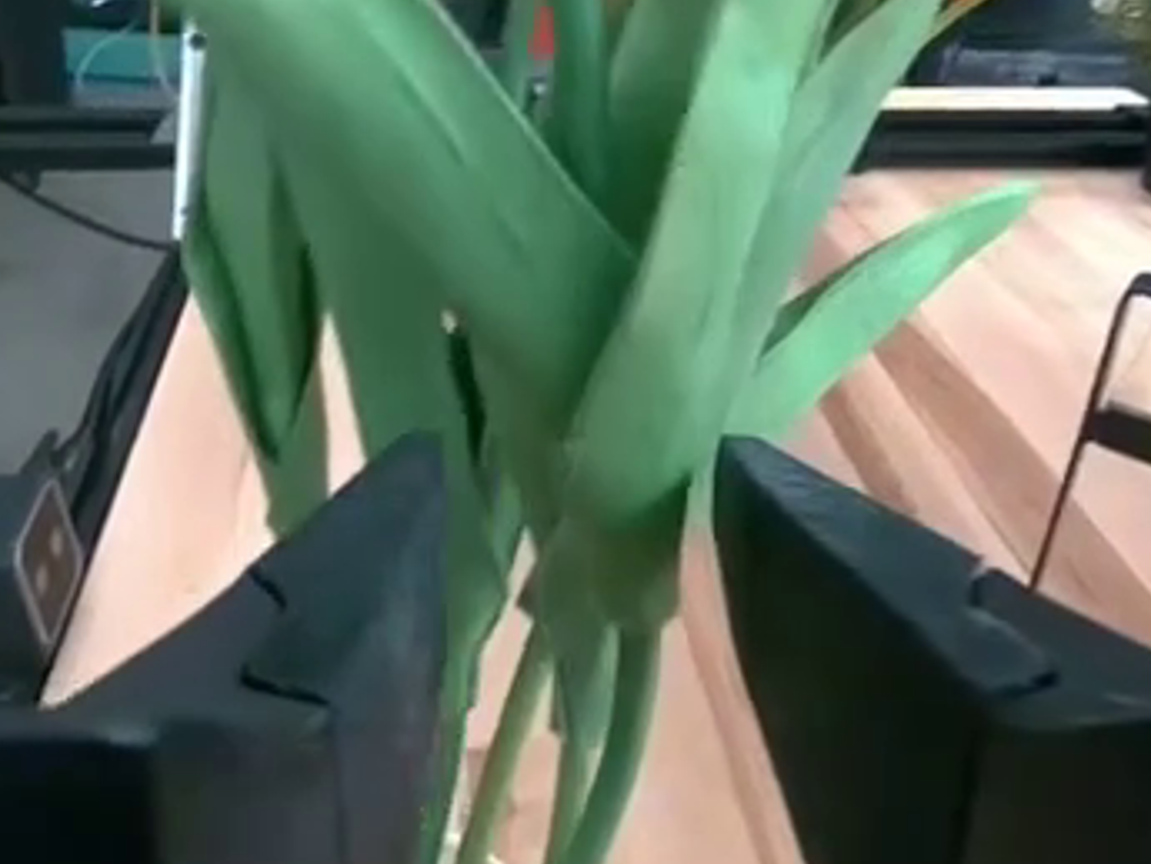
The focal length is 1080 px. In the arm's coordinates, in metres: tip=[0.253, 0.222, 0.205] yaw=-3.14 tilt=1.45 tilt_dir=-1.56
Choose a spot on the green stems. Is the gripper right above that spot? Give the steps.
Green stems: at (575, 358)
Spot straight below the gripper: (598, 469)
Offset right in the image ≈ -0.002 m
Offset up in the image ≈ 0.004 m
Image right, in the arm's axes = (cos(yaw), sin(yaw)) = (cos(-3.14), sin(-3.14)) = (-1.000, -0.002)
Image up, in the arm's axes = (-sin(yaw), cos(yaw)) = (0.002, -1.000)
Move = offset right * image right + offset up * image up = -0.002 * (-1.000, -0.002) + 0.004 * (0.002, -1.000) = (0.002, -0.004) m
New position = tip + move = (0.253, 0.222) + (0.002, -0.004) = (0.255, 0.218) m
Distance to move = sqrt(0.002^2 + (-0.004)^2) = 0.004 m
Lined up (within 0.02 m)? 0.004 < 0.02, so yes
